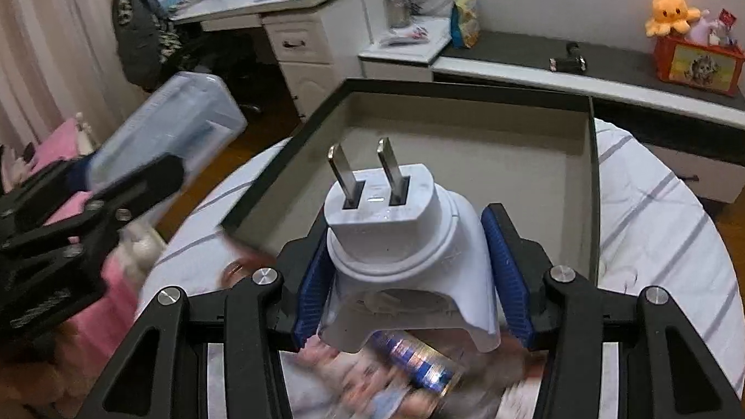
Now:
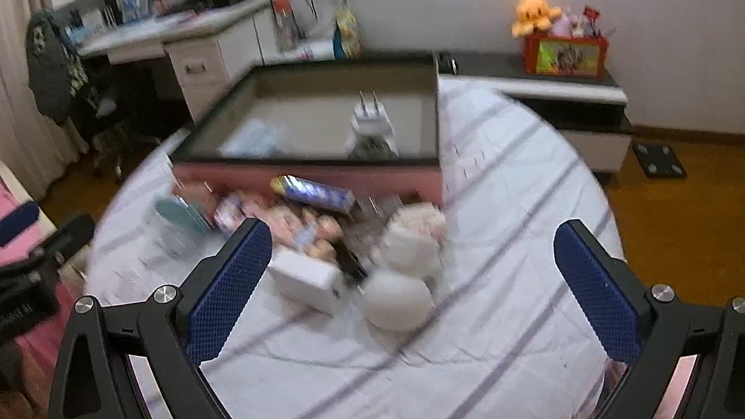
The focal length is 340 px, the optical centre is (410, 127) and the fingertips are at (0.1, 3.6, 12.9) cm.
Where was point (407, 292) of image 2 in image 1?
out of view
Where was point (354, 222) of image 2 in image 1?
[456, 385]
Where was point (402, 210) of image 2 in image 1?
[518, 388]
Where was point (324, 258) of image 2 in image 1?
out of view
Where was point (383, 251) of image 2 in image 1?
out of view
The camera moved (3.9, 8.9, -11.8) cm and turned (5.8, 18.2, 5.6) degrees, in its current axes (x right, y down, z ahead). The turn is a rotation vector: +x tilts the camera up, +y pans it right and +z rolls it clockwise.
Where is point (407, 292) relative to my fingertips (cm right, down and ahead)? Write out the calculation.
In image 1: out of view, so can't triangulate
Depth ~ 19.2 cm
Right of the camera ~ -0.2 cm
Down from the camera ~ 10.1 cm
Offset = (right, down, depth) - fingertips = (-0.2, 10.1, 19.2) - (0.1, 3.6, 12.9) = (-0.3, 6.5, 6.3) cm
Would the fingertips close on that exact spot? no
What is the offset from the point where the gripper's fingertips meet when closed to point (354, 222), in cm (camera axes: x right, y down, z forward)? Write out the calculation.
In image 1: (456, 385)
Lens distortion: too large to triangulate
Depth ~ 26.0 cm
Right of the camera ~ -4.5 cm
Down from the camera ~ 7.5 cm
Offset = (right, down, depth) - fingertips = (-4.5, 7.5, 26.0) - (0.1, 3.6, 12.9) = (-4.6, 3.9, 13.1) cm
Would the fingertips close on that exact spot? no
